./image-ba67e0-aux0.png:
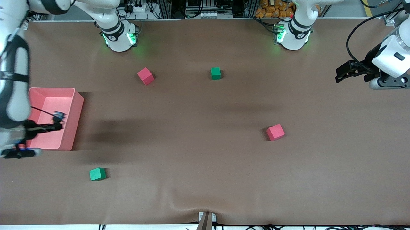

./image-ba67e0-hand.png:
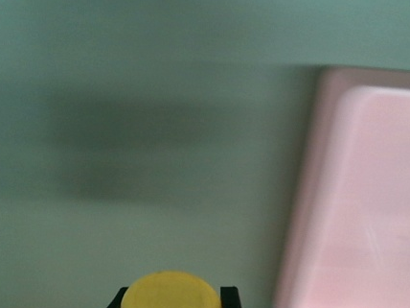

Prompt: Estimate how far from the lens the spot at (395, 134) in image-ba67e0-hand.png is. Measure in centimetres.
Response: 34.8 cm

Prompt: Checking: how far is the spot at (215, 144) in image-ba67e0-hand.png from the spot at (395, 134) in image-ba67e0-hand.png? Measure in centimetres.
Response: 16.9 cm

